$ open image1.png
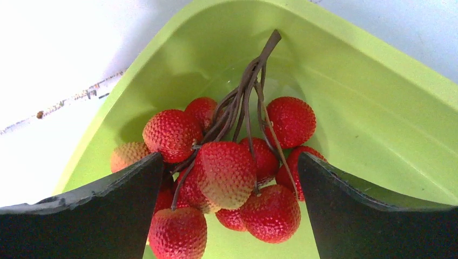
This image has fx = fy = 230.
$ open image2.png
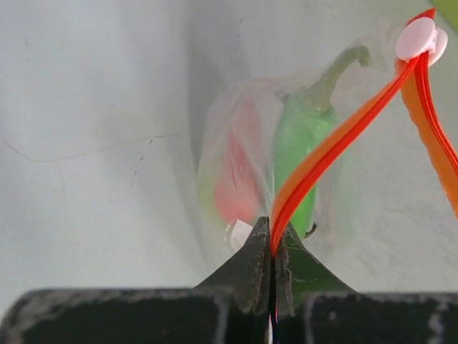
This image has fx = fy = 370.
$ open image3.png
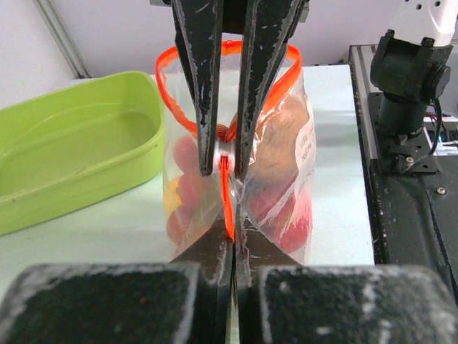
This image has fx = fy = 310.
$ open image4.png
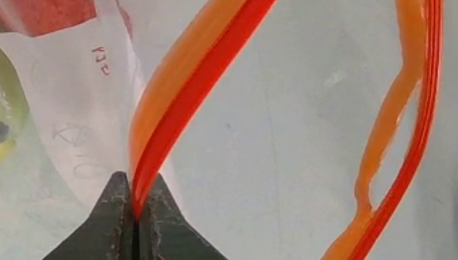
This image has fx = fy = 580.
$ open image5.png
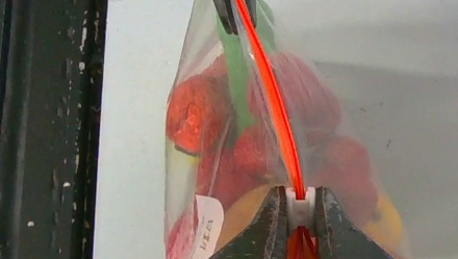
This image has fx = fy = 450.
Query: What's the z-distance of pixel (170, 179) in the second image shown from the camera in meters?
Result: 0.386 m.
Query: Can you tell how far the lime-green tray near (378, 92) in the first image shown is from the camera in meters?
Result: 0.123 m.
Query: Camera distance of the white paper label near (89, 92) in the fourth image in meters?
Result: 0.310 m.
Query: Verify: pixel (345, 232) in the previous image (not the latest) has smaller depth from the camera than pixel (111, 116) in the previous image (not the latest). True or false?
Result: False.
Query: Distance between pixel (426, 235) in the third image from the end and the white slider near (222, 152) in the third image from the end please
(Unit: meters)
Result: 0.324 m.
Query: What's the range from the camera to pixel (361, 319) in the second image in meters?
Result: 0.031 m.
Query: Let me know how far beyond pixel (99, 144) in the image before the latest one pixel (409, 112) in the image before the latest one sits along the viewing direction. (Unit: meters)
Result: 0.123 m.
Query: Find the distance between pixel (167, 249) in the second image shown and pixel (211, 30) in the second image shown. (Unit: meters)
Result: 0.229 m.
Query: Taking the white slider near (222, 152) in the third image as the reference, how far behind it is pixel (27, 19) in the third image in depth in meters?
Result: 0.599 m.
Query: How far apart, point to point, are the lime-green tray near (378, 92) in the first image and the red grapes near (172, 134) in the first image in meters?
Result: 0.120 m.
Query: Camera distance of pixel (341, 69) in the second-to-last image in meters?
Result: 0.402 m.
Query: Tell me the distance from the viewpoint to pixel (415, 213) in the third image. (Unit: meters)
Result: 0.365 m.
